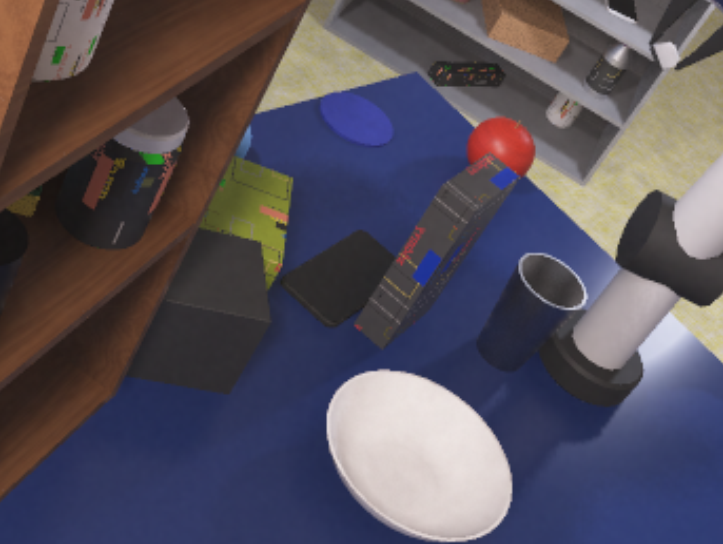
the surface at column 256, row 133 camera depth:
1.41 m
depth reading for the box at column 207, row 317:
1.05 m
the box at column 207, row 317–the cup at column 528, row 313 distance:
0.34 m
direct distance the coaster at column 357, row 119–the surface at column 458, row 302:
0.28 m
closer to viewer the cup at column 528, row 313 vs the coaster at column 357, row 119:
The cup
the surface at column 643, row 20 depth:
2.82 m
